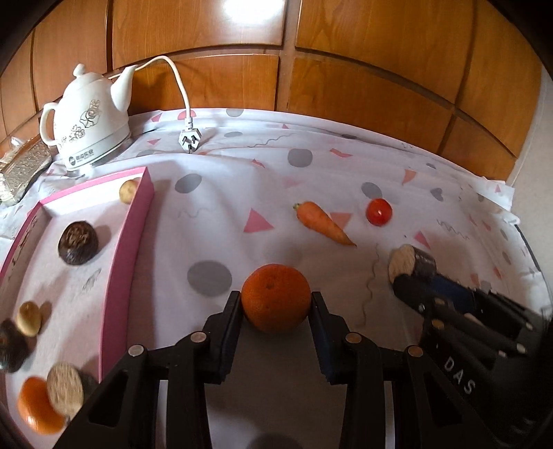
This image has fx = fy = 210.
Question: Report x, y, z in centimetres for the carrot, relative to the camera, with axes x right, y down, z forward.
Answer: (3.0, -2.2, 17.6)

